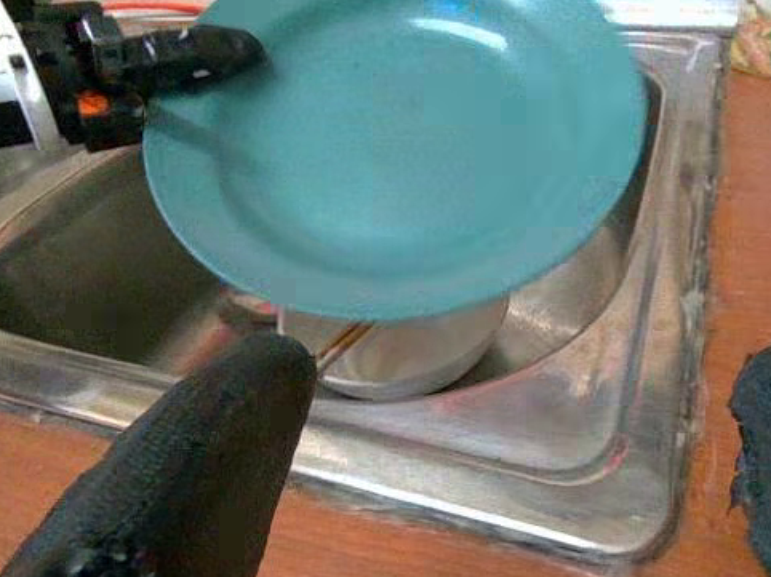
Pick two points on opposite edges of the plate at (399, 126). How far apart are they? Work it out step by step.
Real span ≈ 22.4 cm
Edges: (146, 126), (645, 126)
Span in pixels = 645 - 146 = 499 px
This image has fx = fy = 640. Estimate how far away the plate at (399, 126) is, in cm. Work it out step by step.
Distance from the camera = focal length × real span / span in pixels = 640 × 22.4 / 499 = 28.7 cm
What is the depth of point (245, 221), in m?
0.277
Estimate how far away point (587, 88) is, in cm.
28.9
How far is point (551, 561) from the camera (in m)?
0.171
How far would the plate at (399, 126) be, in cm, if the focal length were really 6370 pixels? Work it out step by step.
Distance from the camera = focal length × real span / span in pixels = 6370 × 22.4 / 499 = 285.9 cm
